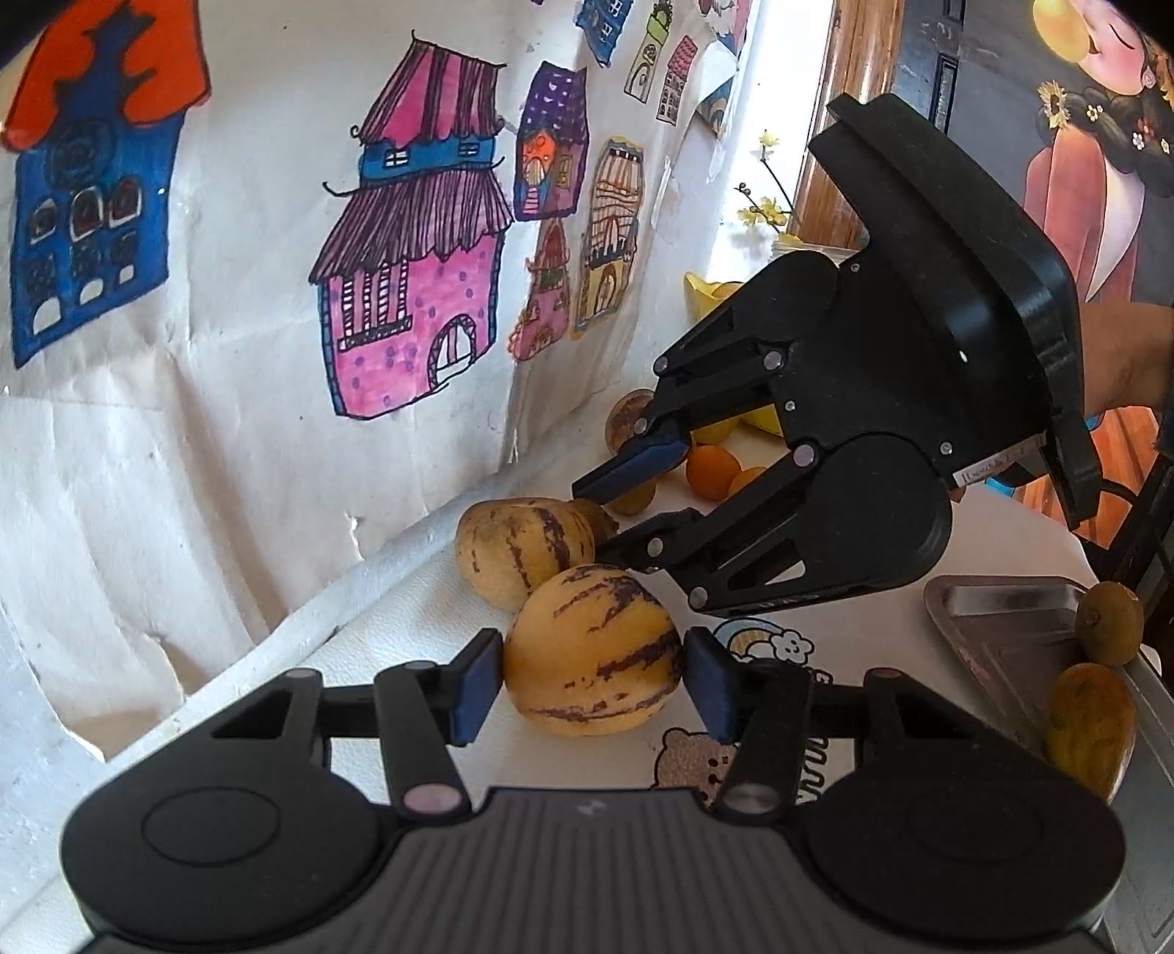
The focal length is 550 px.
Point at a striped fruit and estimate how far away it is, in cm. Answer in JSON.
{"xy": [593, 650], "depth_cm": 13.1}
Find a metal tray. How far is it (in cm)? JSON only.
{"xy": [1009, 627], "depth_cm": 25.3}
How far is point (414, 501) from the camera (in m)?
0.17
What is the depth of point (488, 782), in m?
0.14
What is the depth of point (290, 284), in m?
0.10
